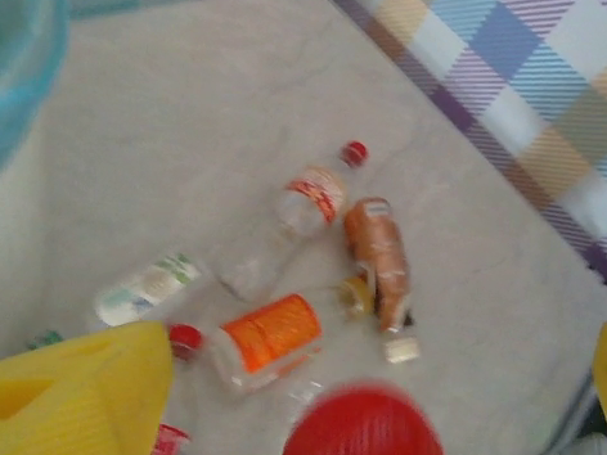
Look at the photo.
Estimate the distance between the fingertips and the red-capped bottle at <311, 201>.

43 cm.

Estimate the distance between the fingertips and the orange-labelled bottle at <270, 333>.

35 cm.

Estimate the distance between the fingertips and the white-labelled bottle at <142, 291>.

36 cm.

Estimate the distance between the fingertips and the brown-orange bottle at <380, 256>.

43 cm.

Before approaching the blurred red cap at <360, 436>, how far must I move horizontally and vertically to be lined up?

0 cm to the left / 1 cm down.

